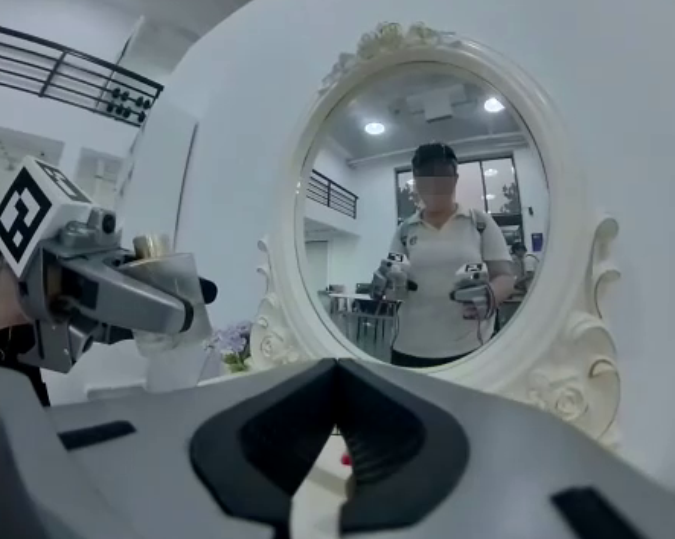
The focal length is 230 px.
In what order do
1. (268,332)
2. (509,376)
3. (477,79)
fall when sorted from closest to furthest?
(509,376)
(477,79)
(268,332)

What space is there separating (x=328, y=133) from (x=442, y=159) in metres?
0.252

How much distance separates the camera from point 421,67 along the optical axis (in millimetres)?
332

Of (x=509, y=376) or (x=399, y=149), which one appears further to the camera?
(x=399, y=149)

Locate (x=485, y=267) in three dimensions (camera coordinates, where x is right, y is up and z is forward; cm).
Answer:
(21.1, 0.0, 29.9)

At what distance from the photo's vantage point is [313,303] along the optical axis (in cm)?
44.5

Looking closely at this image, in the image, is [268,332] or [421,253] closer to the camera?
[421,253]

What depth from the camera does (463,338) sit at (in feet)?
1.012

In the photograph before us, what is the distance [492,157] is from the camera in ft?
0.944

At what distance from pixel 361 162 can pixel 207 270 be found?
0.621 m

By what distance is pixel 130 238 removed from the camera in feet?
2.543

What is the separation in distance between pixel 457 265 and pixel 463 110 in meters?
0.260

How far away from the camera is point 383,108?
0.381 metres

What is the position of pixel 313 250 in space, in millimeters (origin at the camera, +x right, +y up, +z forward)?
(-49, 38, 457)

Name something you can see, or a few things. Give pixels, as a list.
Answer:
- container [165,343]

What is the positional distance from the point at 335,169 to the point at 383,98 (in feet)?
0.573

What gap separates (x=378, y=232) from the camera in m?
0.390

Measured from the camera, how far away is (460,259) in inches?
12.52
